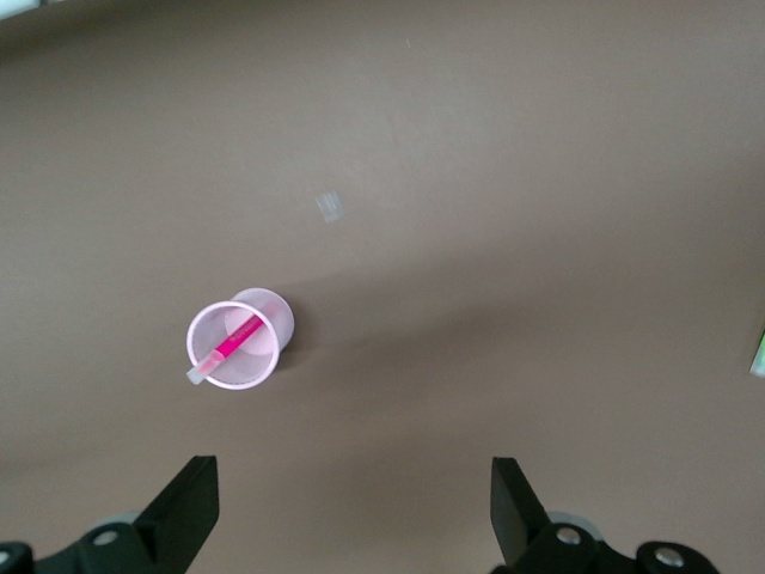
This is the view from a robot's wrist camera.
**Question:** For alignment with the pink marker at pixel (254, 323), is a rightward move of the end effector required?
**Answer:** no

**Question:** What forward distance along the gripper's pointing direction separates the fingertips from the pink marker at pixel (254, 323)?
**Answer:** 0.34 metres

